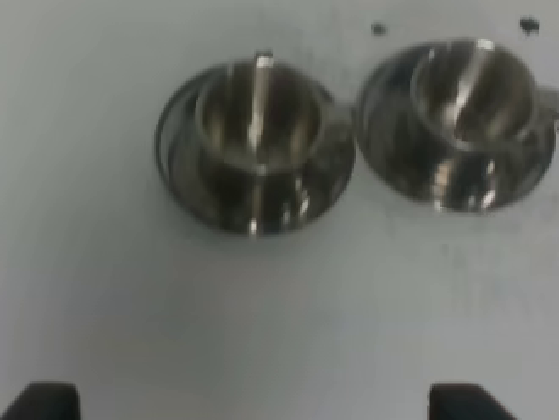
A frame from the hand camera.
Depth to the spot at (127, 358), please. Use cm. Approx. 43.1cm
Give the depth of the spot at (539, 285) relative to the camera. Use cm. Approx. 46.0cm
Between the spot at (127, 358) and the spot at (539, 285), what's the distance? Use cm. Approx. 18.2cm
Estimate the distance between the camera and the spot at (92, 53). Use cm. Approx. 48.8cm
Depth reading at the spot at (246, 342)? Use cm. Approx. 43.9cm
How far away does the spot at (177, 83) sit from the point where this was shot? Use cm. Approx. 48.5cm
